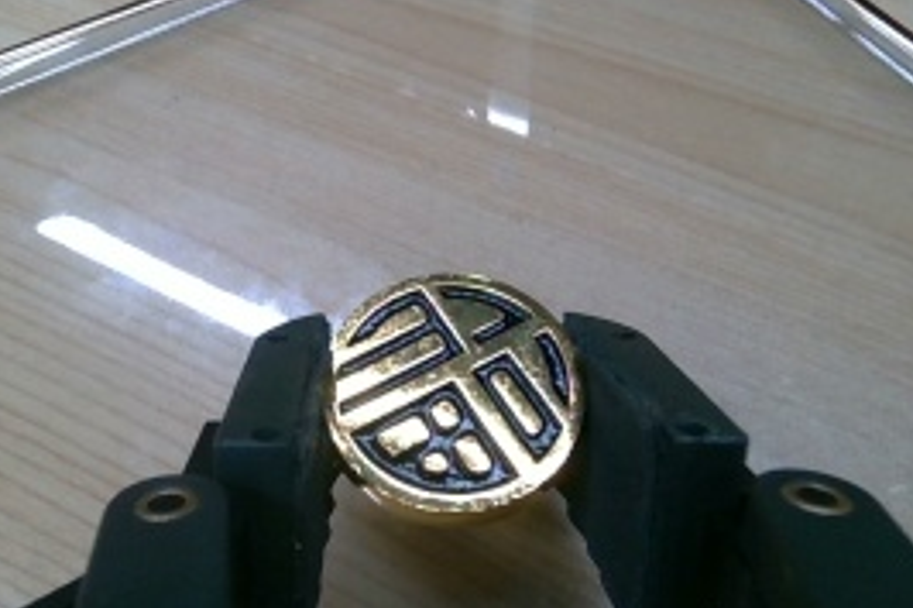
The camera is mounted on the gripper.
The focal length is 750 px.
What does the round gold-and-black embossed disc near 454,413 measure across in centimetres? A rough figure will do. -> Around 3 cm.
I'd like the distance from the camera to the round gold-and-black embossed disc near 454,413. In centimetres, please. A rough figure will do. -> Around 8 cm.
